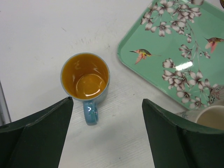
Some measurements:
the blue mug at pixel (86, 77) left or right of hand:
Left
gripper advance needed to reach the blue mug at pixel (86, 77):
5.8 inches
